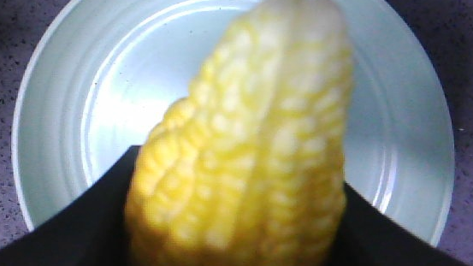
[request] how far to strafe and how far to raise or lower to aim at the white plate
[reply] left: 0.049m; up: 0.005m
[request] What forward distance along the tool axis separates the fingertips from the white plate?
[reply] approximately 0.097m
